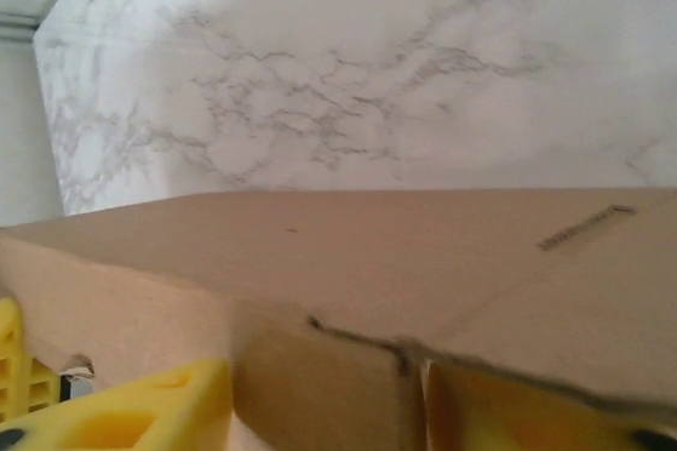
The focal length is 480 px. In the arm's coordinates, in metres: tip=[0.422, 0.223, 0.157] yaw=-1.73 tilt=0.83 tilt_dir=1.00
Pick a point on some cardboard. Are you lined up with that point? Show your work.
Cardboard: at (185, 272)
Where the gripper would land if it went straight down: (329, 382)
Error right in the picture ~ -0.050 m
Error up in the picture ~ 0.012 m
Picture right, in the arm's axes = (cos(yaw), sin(yaw)) = (cos(-1.73), sin(-1.73)) = (-0.159, -0.987)
Picture up, in the arm's axes = (-sin(yaw), cos(yaw)) = (0.987, -0.159)
Move = error right * picture right + error up * picture up = -0.050 * (-0.159, -0.987) + 0.012 * (0.987, -0.159) = (0.020, 0.047) m
Goal = tip + move = (0.422, 0.223) + (0.020, 0.047) = (0.442, 0.270) m
Length of the move = sqrt(0.020**2 + 0.047**2) = 0.051 m
Lined up (within 0.02 m)? 0.051 >= 0.02, so no
